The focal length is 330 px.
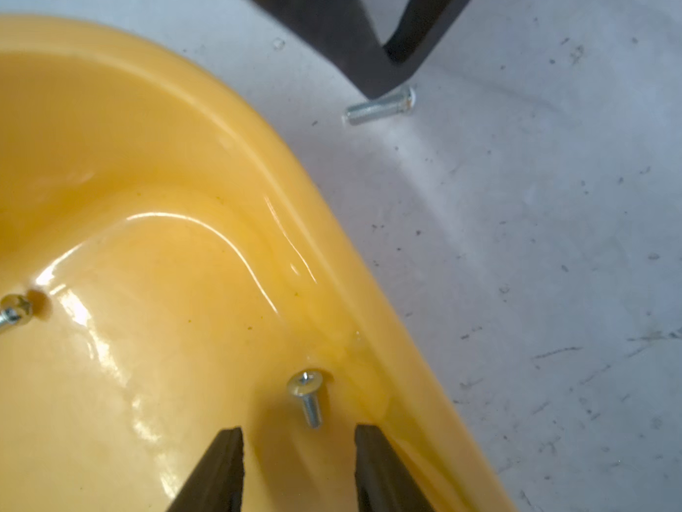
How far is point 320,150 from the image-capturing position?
121mm

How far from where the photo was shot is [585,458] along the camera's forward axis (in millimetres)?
135

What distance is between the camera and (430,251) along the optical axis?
127mm

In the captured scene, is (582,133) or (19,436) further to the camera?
(582,133)

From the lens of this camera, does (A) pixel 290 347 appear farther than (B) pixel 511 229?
No

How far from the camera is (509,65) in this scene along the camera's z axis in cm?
13.6

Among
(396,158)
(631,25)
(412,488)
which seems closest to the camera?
(412,488)

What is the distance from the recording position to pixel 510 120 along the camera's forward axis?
13.6 centimetres

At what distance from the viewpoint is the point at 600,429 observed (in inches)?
5.38

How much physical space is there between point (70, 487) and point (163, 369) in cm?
4.6

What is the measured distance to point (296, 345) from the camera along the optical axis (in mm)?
109

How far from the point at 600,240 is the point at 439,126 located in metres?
0.074

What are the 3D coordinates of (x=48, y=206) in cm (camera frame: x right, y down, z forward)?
(-8.5, -1.3, 8.6)

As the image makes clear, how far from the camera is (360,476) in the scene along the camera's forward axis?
91 millimetres

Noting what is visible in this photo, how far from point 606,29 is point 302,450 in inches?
7.33

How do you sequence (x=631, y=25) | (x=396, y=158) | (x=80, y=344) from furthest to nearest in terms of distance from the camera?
(x=631, y=25), (x=396, y=158), (x=80, y=344)

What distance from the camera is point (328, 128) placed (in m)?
0.122

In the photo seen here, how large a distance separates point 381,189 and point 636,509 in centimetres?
14.5

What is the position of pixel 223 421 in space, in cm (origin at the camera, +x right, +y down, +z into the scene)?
(-3.9, 5.1, 10.4)

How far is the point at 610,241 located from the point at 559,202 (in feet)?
0.079

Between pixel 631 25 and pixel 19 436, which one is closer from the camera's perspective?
pixel 19 436

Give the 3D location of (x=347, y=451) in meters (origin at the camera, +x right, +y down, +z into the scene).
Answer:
(0.001, 0.061, 0.111)

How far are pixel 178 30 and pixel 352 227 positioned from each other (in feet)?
0.301
